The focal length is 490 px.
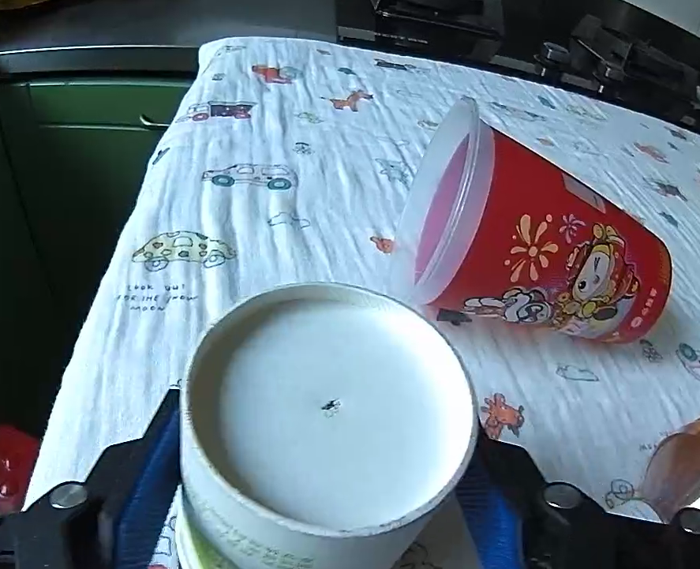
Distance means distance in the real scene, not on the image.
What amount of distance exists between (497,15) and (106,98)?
1.868 ft

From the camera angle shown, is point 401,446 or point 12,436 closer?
point 401,446

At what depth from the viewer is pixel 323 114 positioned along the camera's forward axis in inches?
13.32

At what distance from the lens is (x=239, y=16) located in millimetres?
558

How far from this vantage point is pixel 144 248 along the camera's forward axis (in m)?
0.215

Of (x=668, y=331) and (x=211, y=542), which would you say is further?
(x=668, y=331)

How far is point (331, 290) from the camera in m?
0.098

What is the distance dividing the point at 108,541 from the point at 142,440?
2.6 cm

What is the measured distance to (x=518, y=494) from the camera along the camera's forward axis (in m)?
0.080

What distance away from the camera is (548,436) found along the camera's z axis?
6.96 inches

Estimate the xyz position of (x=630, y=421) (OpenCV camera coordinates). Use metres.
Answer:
(0.127, 0.061, 0.186)

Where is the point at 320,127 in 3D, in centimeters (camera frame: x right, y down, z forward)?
(-2.0, -10.8, 32.2)

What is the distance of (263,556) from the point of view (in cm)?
7.7

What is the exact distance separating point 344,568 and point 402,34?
625mm

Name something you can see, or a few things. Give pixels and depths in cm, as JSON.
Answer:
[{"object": "upturned white cup", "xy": [324, 461], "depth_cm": 7.8}]

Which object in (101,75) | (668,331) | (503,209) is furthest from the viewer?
(101,75)

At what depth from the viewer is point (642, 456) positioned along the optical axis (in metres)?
0.173

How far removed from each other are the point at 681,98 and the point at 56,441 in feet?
3.277
